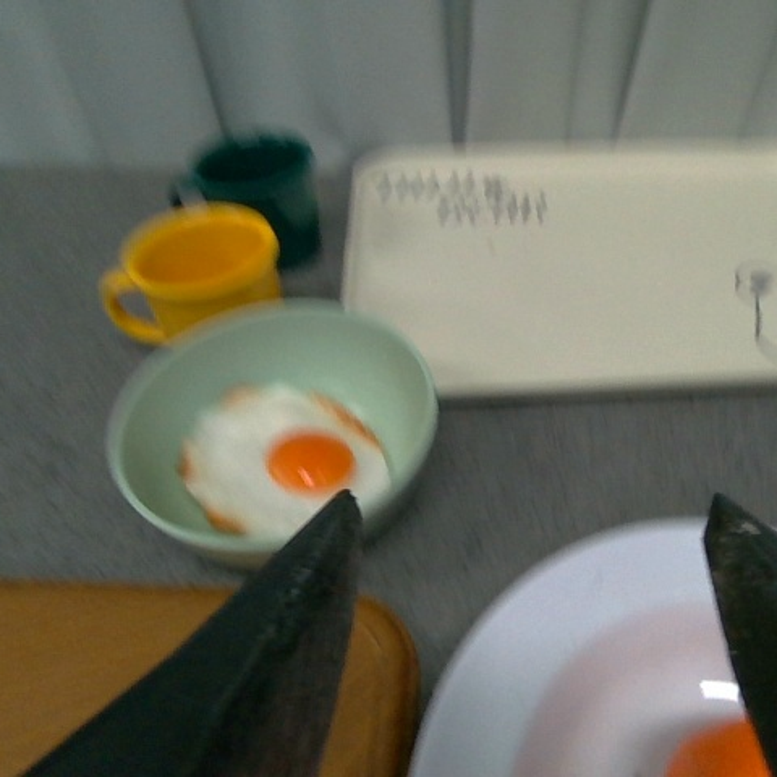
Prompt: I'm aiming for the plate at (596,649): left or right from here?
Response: Pretty sure it's right.

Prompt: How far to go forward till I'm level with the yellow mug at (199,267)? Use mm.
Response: I'd say 276 mm.

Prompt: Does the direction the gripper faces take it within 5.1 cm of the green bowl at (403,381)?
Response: No

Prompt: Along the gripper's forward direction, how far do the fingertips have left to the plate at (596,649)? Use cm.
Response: Estimated 8.2 cm.

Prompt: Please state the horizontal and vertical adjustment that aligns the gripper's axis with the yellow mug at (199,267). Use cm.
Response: The gripper should go 16.1 cm to the left and 5.2 cm down.

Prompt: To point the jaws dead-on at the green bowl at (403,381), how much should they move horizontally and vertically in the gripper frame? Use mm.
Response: The sideways and vertical offset from the gripper's axis to the green bowl at (403,381) is 39 mm to the left and 78 mm down.

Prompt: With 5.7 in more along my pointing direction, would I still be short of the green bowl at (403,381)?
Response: Yes

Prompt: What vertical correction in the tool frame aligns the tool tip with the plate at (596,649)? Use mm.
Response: The up/down offset of the plate at (596,649) from the tool axis, in the tool frame, is 135 mm down.

